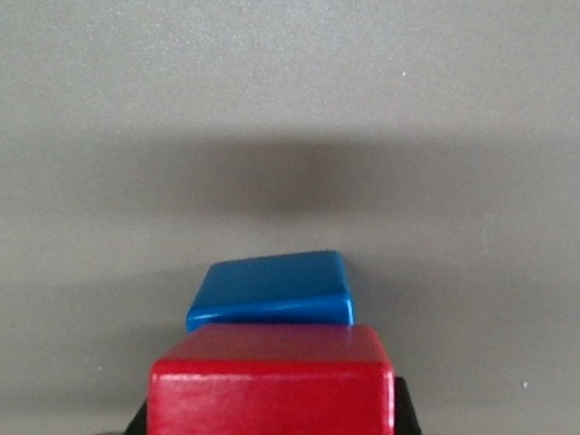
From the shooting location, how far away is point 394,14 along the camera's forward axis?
0.20 m

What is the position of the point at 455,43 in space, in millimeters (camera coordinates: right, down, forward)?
(59, -62, 199)

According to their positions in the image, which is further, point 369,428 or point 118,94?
point 118,94

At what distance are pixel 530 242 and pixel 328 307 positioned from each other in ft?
0.30

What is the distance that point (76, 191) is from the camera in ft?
0.69

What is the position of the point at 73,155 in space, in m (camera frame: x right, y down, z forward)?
(-0.077, -0.022, 0.209)

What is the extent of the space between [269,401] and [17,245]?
140 millimetres

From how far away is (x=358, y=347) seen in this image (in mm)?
135

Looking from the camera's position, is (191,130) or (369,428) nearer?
(369,428)

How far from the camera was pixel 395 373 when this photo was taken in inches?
8.93

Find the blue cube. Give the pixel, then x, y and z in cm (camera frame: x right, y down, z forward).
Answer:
(273, 292), at (-0.5, 2.3, 18.1)

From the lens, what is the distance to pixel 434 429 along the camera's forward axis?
0.23 m

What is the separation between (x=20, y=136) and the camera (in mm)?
207

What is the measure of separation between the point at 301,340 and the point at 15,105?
0.446 feet

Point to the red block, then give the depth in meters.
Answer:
[272, 426], 0.118 meters

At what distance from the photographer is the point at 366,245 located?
0.707 ft

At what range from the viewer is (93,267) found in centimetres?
21.8

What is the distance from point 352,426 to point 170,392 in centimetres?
3.8

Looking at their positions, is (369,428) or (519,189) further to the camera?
(519,189)
